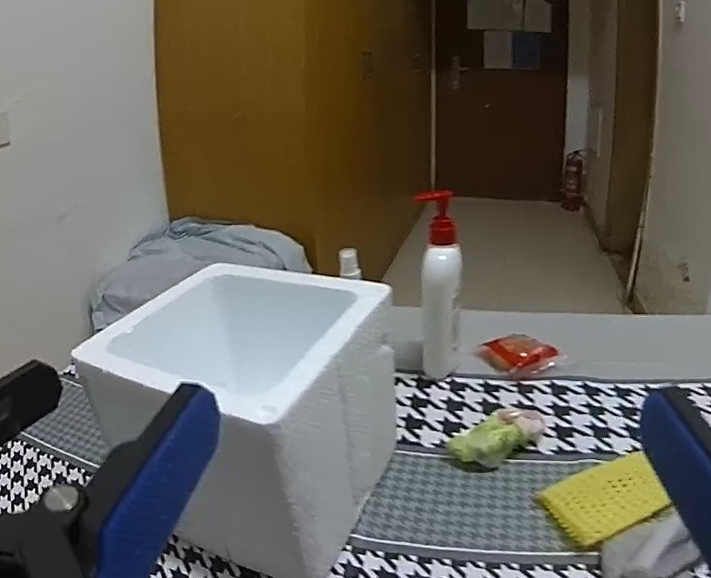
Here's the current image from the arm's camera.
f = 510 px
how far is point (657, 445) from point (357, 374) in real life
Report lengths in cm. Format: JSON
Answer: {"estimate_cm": 25.4}
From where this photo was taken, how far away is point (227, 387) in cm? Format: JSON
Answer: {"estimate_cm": 46.2}
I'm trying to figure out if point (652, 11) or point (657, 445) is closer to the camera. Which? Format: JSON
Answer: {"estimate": "point (657, 445)"}
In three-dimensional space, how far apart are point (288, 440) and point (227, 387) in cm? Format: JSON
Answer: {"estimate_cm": 22.1}
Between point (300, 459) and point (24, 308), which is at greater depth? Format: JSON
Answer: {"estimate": "point (24, 308)"}
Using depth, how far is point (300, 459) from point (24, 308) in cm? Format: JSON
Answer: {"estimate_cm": 127.4}
